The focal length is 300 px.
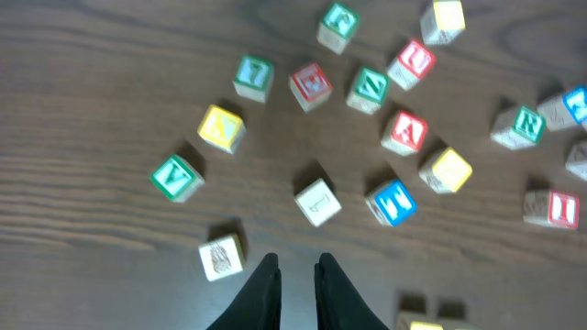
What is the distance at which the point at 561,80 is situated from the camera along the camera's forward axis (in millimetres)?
336

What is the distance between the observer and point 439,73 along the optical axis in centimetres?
32.5

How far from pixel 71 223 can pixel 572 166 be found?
50.8 cm

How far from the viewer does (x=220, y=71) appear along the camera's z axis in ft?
1.007

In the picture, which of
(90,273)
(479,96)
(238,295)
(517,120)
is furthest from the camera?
(479,96)

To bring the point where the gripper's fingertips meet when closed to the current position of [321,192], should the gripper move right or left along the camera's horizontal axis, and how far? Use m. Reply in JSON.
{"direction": "right", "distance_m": 0.024}

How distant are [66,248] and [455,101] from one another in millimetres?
416

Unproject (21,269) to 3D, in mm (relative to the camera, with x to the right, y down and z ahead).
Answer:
(-249, 94, 268)

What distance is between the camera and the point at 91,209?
27.9 centimetres

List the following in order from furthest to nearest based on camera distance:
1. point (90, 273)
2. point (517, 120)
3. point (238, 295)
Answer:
point (517, 120), point (90, 273), point (238, 295)

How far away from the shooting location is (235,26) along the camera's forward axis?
31.5 centimetres

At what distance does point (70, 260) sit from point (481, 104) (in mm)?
444

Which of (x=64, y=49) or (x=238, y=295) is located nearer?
(x=238, y=295)

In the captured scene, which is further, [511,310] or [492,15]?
[492,15]

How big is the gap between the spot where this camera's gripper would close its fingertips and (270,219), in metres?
0.197

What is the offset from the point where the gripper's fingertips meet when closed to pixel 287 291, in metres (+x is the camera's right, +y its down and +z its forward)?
(-0.007, 0.086, 0.188)

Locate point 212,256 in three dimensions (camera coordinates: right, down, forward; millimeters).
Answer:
(-71, 77, 252)

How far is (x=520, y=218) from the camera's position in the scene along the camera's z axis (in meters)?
0.310

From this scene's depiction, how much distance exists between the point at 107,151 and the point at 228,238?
15.0cm

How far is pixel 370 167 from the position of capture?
0.305 meters

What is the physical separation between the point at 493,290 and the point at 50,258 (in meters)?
0.428

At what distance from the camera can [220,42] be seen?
311mm

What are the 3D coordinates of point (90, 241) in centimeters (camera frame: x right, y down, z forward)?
(-19.2, 7.1, 27.5)

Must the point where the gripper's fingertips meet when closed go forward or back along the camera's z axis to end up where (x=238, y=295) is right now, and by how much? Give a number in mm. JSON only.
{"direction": "back", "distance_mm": 26}

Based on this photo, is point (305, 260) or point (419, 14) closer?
point (305, 260)

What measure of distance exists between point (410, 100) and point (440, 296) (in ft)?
0.664

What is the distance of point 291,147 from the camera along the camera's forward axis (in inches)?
11.87
